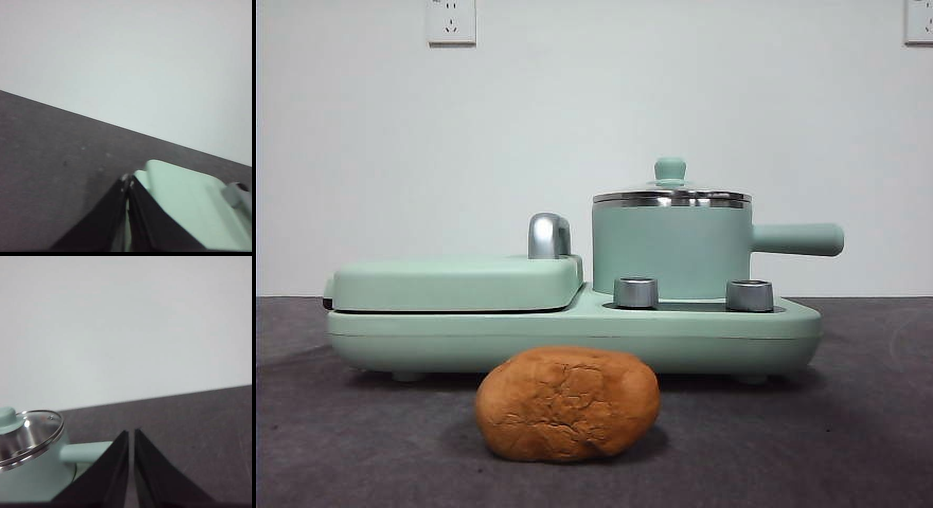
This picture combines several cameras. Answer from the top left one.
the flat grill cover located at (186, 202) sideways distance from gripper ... right 0.09 metres
